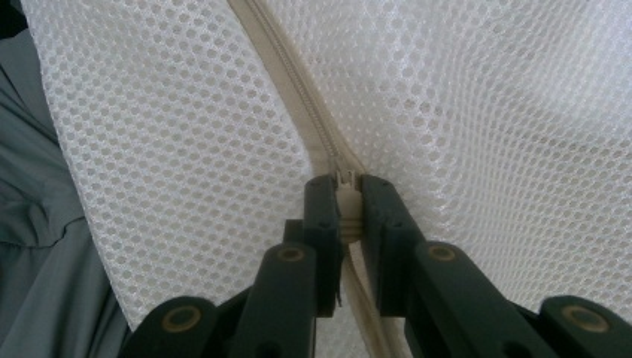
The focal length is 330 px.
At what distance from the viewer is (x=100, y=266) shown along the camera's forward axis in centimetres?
20.2

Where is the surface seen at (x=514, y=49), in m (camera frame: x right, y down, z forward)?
(0.078, -0.050, 0.126)

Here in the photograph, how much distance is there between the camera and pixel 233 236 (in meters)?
0.103

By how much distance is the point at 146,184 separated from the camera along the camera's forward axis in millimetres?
109

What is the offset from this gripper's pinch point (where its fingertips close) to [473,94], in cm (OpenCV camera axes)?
(5.2, -3.9, 1.1)

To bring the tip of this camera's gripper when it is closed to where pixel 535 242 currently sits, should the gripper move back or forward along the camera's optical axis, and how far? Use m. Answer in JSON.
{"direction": "forward", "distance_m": 0.023}

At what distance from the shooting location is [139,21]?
0.293ft

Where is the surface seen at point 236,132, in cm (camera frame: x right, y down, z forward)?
(-2.2, -1.3, 9.1)

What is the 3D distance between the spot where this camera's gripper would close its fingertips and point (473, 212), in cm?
5.4

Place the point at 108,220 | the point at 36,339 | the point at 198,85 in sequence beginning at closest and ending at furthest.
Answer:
1. the point at 198,85
2. the point at 108,220
3. the point at 36,339

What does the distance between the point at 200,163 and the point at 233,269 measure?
3.5 cm

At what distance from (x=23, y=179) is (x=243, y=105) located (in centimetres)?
21.2

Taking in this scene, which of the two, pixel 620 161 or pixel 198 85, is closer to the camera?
pixel 198 85

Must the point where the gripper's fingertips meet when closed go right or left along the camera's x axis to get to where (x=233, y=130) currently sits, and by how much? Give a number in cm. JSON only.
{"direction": "left", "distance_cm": 3.2}

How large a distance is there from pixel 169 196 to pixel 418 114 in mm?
87

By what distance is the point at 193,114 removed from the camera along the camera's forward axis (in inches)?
3.61

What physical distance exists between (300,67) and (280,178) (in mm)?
32

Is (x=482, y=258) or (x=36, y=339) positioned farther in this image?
(x=36, y=339)

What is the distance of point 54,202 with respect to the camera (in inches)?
8.14

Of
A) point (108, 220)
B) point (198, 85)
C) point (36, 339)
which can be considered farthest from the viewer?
point (36, 339)

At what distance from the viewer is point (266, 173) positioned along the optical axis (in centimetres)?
9.2

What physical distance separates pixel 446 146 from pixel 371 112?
0.028 meters

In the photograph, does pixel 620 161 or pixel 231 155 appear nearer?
pixel 231 155

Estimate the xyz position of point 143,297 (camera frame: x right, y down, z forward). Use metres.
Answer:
(-0.057, 0.040, 0.107)

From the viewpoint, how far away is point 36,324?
18.7 centimetres

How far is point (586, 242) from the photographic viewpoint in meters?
0.133
